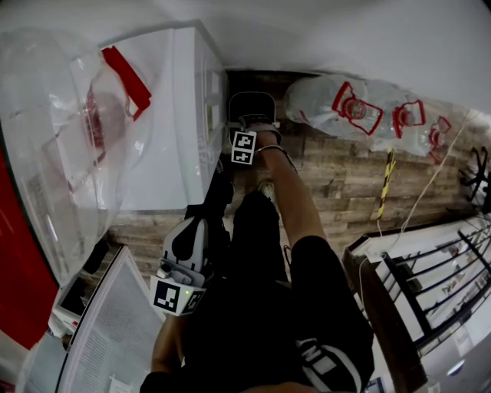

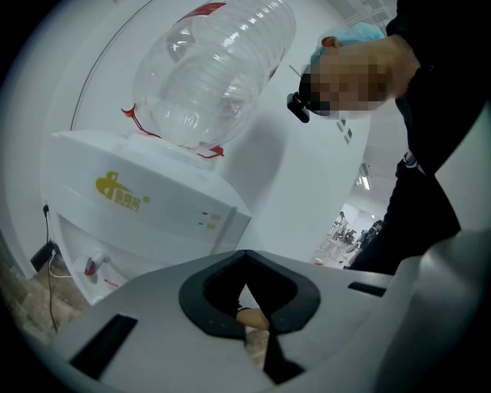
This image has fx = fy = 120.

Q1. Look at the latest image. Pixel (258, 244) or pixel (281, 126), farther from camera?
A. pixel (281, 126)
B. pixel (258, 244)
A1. B

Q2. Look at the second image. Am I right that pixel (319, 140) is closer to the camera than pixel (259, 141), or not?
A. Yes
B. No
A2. B

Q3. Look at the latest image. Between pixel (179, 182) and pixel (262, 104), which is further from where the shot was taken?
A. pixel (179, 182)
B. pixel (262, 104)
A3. B

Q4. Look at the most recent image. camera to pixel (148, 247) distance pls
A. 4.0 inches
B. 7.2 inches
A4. A

